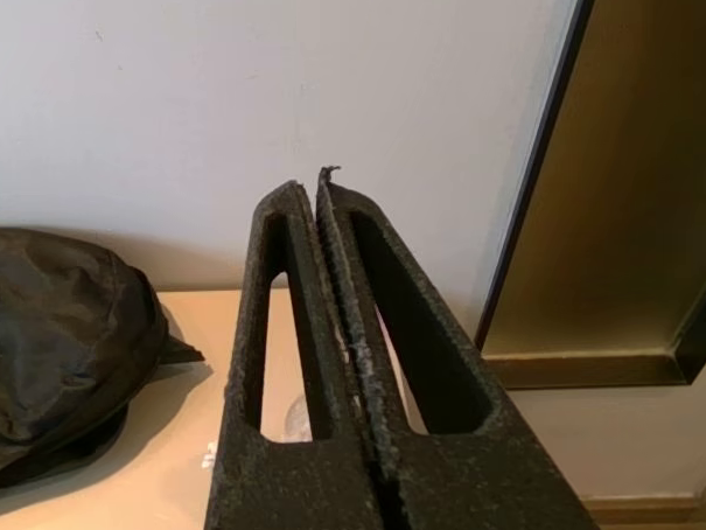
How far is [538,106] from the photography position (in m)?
0.697

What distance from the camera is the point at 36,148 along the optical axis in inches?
26.02

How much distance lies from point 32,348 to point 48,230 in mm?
155

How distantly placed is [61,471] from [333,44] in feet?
1.431

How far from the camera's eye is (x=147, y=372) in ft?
2.189

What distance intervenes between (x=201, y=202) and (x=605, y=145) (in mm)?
387

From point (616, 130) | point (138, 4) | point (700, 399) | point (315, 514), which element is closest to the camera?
point (315, 514)

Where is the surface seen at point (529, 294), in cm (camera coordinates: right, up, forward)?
(20.1, -3.4, 93.8)

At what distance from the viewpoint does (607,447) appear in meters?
1.281

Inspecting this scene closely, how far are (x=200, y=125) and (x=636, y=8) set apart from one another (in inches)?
14.43

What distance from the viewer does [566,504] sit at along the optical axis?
8.2 cm

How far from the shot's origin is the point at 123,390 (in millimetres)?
646

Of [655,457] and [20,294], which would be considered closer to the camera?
[20,294]

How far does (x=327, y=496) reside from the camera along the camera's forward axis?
0.260 feet

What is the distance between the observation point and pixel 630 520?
151.5 centimetres

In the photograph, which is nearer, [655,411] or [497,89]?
[497,89]

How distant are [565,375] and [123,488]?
62.6cm

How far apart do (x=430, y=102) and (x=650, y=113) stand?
20.6 cm

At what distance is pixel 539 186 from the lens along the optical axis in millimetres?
781

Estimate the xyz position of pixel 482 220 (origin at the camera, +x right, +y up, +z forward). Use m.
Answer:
(0.128, 0.047, 0.806)

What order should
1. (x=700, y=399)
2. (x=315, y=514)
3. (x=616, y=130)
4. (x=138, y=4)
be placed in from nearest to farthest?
(x=315, y=514) → (x=138, y=4) → (x=616, y=130) → (x=700, y=399)

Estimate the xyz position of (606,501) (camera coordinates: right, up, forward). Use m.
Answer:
(0.439, -0.420, 1.455)

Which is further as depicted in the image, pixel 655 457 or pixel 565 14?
pixel 655 457
